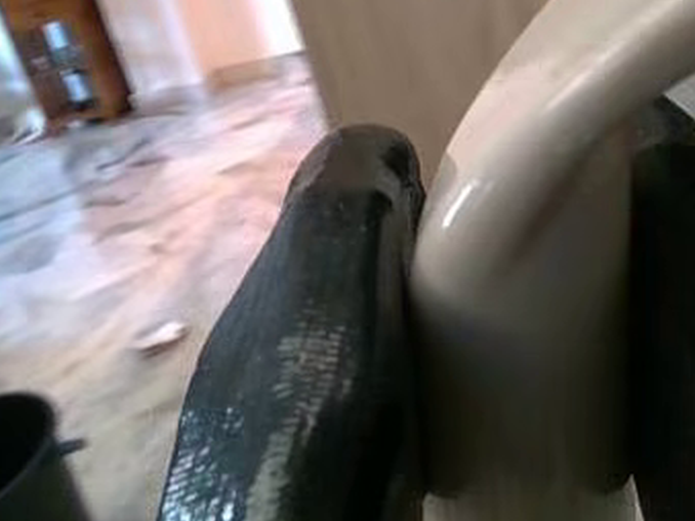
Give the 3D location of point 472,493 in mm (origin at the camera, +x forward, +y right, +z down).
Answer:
(79, 12, 21)

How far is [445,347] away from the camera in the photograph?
6.9 cm

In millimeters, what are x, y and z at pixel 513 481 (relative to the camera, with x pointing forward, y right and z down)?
(76, 15, 20)

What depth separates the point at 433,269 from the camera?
0.07 metres

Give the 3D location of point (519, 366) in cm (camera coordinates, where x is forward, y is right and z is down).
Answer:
(6.8, 1.4, 0.9)

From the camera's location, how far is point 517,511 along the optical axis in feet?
0.26

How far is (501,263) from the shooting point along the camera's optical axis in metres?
0.06

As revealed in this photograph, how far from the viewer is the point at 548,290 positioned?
6.4 cm

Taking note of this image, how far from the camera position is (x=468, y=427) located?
0.241ft

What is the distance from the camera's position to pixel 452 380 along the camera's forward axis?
0.233ft

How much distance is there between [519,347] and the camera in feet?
0.22

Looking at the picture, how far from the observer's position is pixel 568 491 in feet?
0.25
